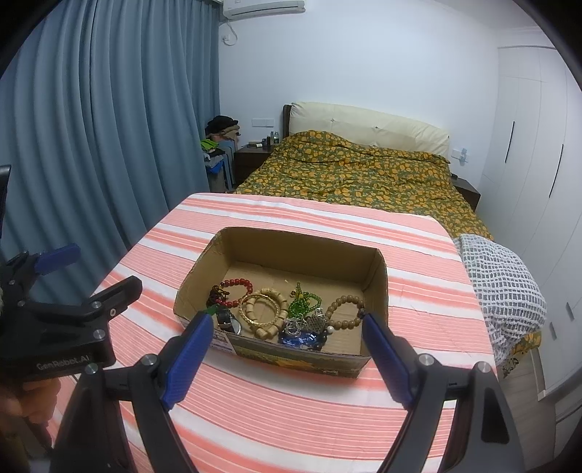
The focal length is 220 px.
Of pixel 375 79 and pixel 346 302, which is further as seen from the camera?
pixel 375 79

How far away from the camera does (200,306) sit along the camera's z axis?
14.27 inches

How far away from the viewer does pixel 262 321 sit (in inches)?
14.24

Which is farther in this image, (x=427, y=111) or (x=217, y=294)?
(x=427, y=111)

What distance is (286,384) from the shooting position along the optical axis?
28.2cm

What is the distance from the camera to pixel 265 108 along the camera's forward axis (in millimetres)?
2095

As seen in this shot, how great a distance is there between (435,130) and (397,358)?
2496 millimetres

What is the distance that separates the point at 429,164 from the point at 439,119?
2.000 feet

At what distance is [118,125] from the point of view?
98.0 centimetres

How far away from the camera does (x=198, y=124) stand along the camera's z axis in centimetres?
192.0

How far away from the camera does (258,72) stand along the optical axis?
71.87 inches

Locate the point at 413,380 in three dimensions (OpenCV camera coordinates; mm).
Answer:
(49, 50, 66)

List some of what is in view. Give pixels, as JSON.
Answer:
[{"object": "pale chunky-bead bracelet", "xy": [264, 309]}]

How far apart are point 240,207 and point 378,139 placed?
1835 millimetres

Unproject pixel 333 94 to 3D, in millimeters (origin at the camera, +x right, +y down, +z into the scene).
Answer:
(473, -1587, 1810)

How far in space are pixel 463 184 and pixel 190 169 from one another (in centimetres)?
280.6

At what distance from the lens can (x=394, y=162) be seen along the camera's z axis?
1745mm

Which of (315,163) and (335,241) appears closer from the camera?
(335,241)
